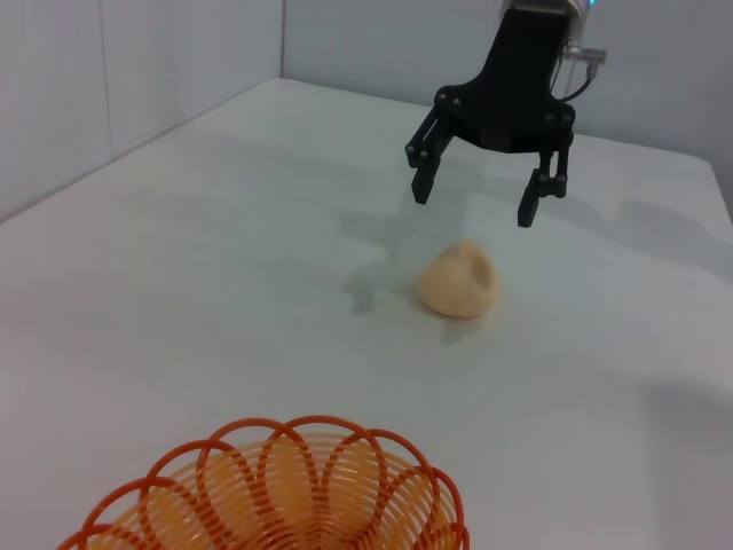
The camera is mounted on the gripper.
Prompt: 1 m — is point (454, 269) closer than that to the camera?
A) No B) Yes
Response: B) Yes

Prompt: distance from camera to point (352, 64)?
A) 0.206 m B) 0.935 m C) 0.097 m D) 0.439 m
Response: B) 0.935 m

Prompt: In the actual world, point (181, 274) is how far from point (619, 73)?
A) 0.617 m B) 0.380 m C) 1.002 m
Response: A) 0.617 m

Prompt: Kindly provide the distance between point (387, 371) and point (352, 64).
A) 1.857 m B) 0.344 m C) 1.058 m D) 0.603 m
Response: D) 0.603 m

